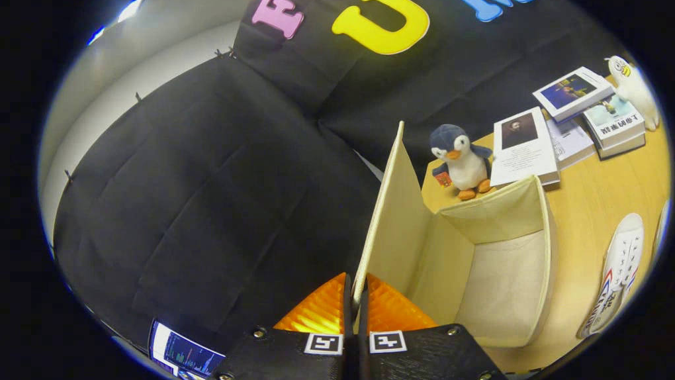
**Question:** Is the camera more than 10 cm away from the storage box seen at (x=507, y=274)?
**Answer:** yes

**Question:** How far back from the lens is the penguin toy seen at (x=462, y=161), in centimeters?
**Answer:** 47 cm

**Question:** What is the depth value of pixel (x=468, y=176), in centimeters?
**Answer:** 49 cm

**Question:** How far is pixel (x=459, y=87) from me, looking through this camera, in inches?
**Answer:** 24 in

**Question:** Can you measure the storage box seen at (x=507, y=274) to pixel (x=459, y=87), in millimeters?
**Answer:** 704 mm

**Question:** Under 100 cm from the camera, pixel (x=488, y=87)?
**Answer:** yes

